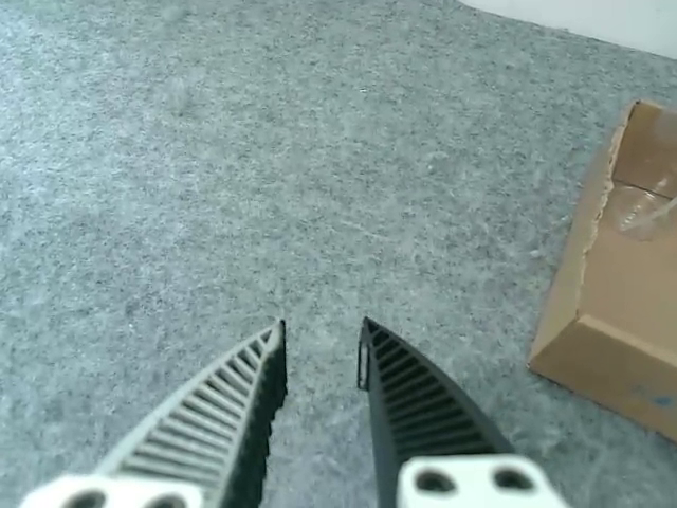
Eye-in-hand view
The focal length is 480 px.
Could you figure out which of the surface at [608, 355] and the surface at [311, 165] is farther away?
surface at [311, 165]
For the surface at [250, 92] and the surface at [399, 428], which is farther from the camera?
surface at [250, 92]
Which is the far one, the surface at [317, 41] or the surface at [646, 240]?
surface at [317, 41]
